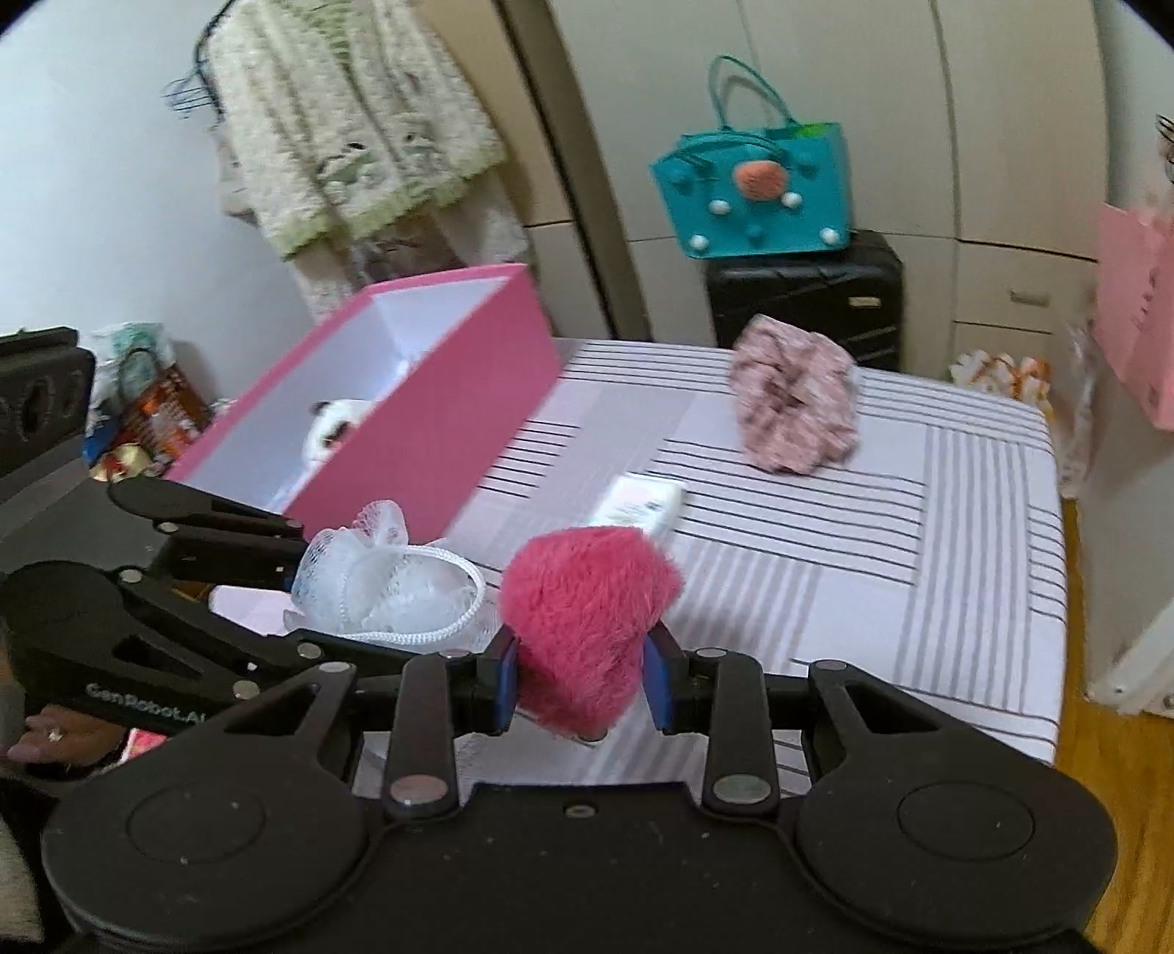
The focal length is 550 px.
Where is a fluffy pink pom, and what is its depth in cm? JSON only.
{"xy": [587, 610], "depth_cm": 12.7}
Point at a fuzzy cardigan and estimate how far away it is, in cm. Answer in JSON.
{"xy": [345, 123], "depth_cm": 78.1}
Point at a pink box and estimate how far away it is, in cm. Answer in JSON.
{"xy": [434, 409], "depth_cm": 34.7}
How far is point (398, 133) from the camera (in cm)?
88.3
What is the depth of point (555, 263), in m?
1.327
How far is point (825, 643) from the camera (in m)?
0.243
